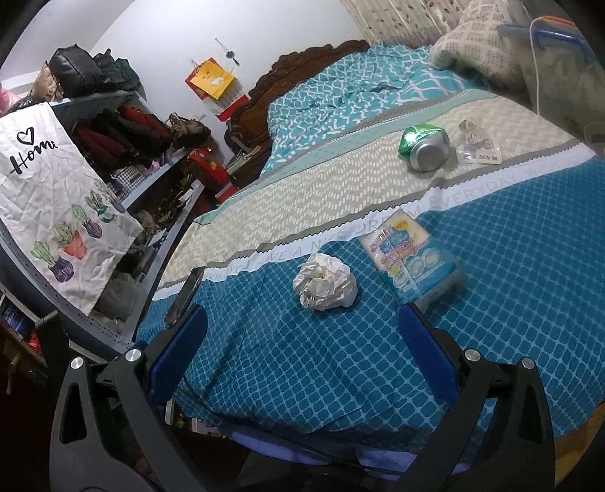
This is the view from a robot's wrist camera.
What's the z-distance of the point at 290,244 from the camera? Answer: 40.3 centimetres.
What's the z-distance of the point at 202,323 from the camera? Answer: 10.1 centimetres.
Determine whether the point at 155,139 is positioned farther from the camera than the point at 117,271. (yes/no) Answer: Yes.
